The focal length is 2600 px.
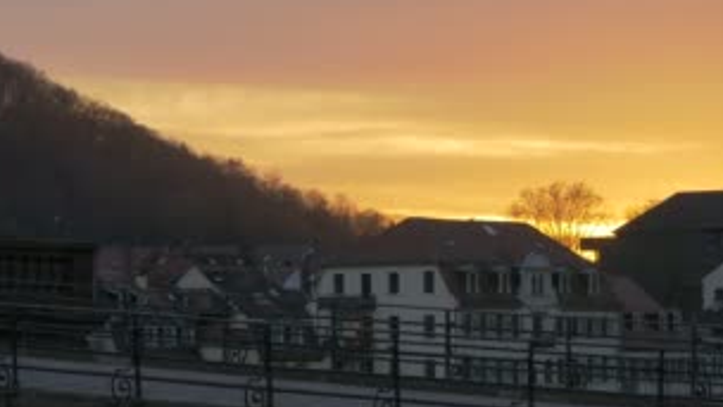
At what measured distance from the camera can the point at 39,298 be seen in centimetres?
2826

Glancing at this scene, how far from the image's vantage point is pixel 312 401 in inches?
850

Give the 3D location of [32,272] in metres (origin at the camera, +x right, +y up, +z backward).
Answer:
(-3.73, -0.78, -29.58)

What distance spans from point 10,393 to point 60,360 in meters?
5.39

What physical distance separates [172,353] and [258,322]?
230 inches

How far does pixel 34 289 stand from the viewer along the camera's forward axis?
29436 mm

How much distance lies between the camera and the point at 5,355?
2094cm

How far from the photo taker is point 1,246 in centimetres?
2911

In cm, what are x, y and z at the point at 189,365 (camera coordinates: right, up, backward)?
(-157, -147, -2372)

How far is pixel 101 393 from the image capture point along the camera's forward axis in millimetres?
19887

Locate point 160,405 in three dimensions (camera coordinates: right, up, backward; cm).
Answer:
(-141, -142, -1832)

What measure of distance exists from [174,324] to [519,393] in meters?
2.99

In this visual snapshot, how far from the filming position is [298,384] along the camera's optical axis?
24.8 m

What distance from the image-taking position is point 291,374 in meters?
22.5

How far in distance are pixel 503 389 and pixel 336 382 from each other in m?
2.59

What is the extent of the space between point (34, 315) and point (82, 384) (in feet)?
17.7

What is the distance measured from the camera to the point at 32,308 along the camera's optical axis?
20.5 meters

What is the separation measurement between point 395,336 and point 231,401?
3.32m
